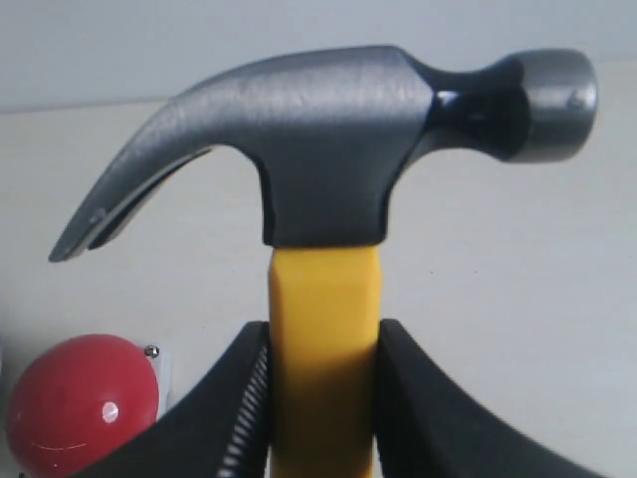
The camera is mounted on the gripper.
[request] Compute the norm of the vector from point (93, 344) to point (195, 93). In cm, please. Format: JSON
[reply] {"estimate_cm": 28.2}
[request] Which object lies further away from the lens, point (93, 344) or point (532, 39)? Format: JSON
[reply] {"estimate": "point (532, 39)"}
[request] Need depth of point (427, 369) from the camera. In cm, please. Format: JSON
[reply] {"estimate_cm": 9.1}
[request] I'd like the distance from the camera to point (341, 203). In cm, please. Format: JSON
[reply] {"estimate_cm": 8.8}
[request] Of point (195, 93) and point (459, 165), which sits deeper in the scene? Format: JSON
[reply] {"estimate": "point (459, 165)"}
[request] What's the z-distance of point (358, 195) from the camera in cm? Format: JSON
[reply] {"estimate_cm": 8.7}
[request] Please estimate how far point (459, 165) lies from point (532, 39). In cm, please. Format: JSON
[reply] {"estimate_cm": 12.9}
